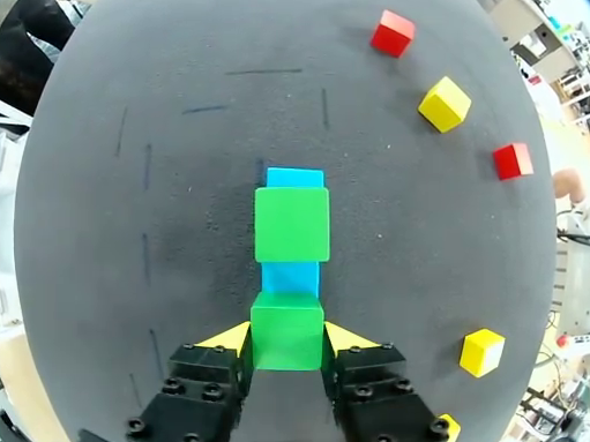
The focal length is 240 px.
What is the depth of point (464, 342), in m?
0.157
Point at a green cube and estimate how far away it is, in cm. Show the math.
Pixel: (292, 216)
Edge pixels: (255, 225), (328, 225)
Size in pixels = 328 - 255 = 73 px
Physical size ≈ 2.9 cm
Depth = focal length × physical size / size in pixels = 240 × 2.9 / 73 = 9.5 cm
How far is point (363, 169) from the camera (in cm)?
15.8
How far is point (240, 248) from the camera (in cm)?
15.4
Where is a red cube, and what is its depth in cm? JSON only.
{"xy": [393, 37], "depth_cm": 14.0}
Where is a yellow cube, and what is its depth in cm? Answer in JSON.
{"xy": [446, 104], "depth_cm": 13.3}
